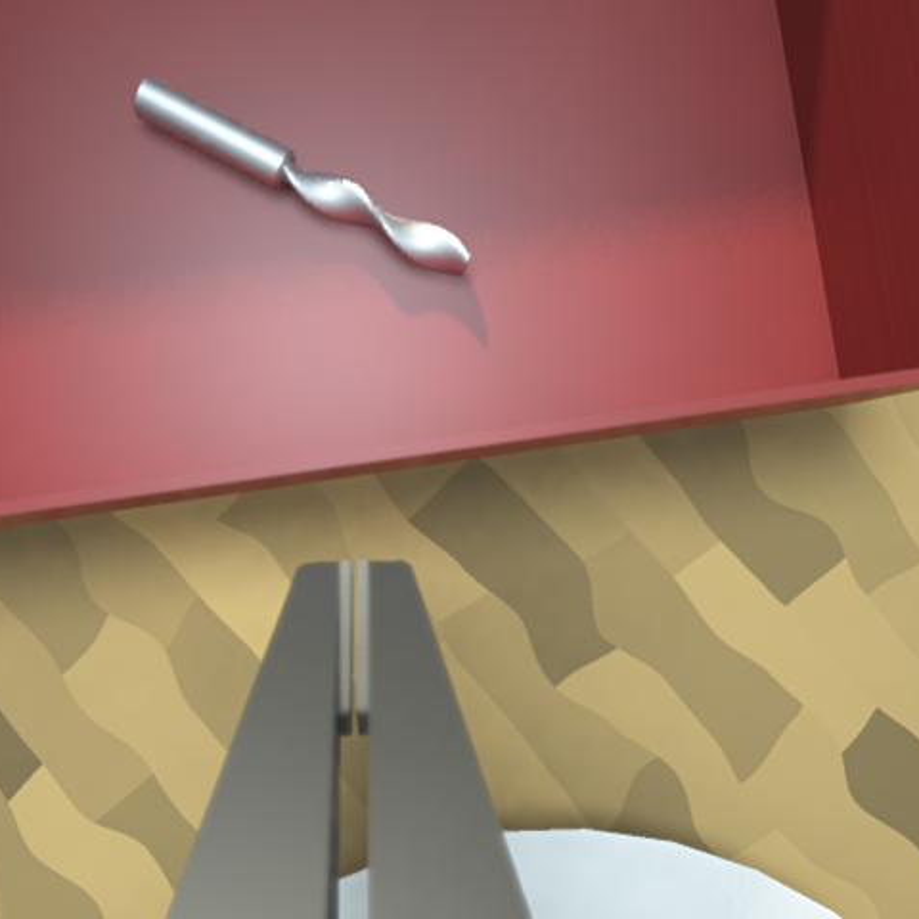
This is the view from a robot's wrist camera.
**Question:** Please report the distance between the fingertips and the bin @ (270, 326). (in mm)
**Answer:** Around 105 mm to the bin @ (270, 326).

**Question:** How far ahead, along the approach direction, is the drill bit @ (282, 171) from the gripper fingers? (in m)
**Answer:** Roughly 0.12 m ahead of the tips.

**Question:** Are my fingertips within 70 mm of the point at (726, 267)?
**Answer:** No.

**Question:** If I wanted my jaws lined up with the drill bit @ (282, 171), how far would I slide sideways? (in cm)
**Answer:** 2 cm left to line up with the drill bit @ (282, 171).

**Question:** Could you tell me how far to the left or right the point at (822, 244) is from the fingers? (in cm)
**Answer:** Approximately 11 cm right.

